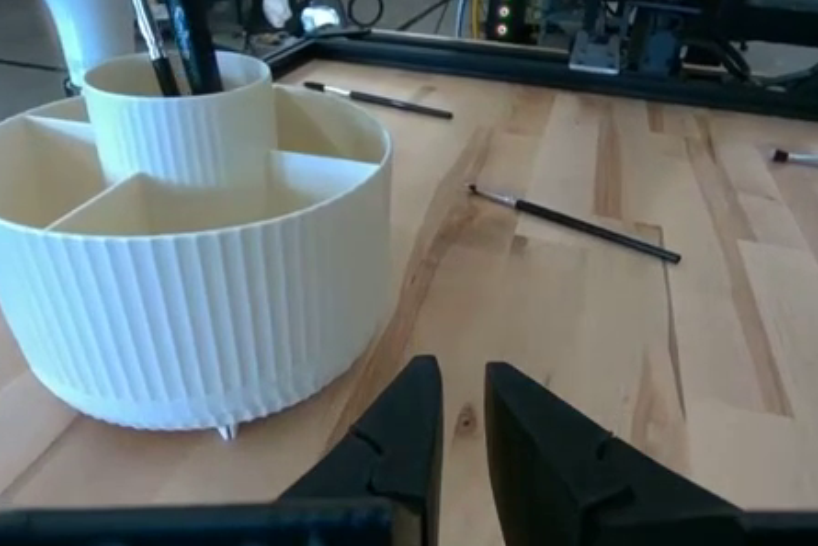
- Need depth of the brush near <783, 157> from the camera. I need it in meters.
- 0.47 m
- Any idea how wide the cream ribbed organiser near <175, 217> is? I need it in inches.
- 6 in
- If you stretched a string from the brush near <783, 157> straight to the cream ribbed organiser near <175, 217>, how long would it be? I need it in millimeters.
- 470 mm
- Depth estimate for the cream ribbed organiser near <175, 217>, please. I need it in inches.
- 8 in
